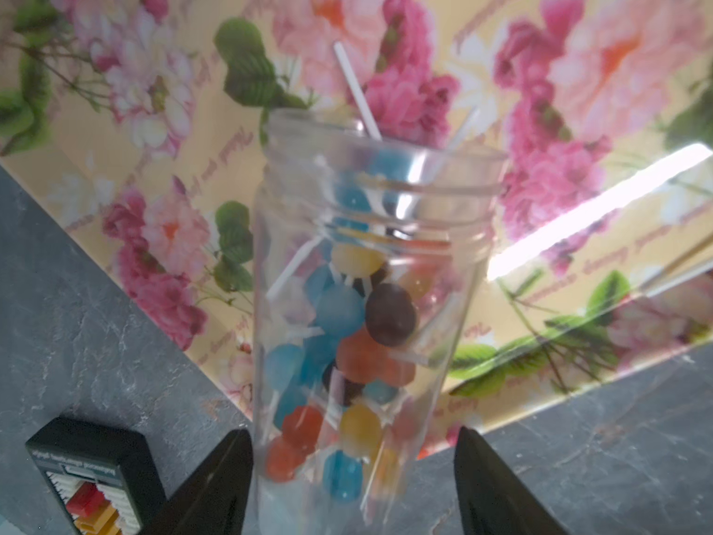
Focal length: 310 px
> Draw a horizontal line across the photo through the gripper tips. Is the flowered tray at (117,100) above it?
yes
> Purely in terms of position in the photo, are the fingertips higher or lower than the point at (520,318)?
lower
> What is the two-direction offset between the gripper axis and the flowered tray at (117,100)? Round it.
8 cm left, 9 cm up
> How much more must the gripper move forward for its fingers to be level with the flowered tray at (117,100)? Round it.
6 cm
